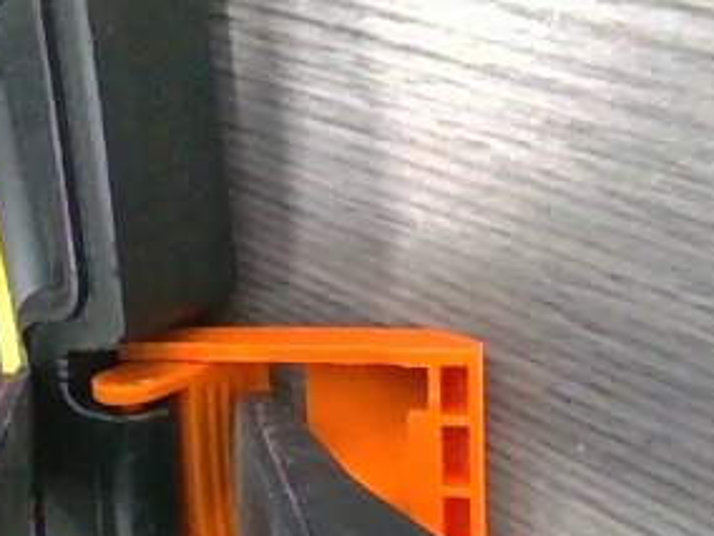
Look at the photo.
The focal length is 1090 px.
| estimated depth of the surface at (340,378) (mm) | 143 |
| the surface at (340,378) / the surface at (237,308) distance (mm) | 26 |
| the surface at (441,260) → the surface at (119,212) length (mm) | 42 |
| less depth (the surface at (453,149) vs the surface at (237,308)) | surface at (453,149) |
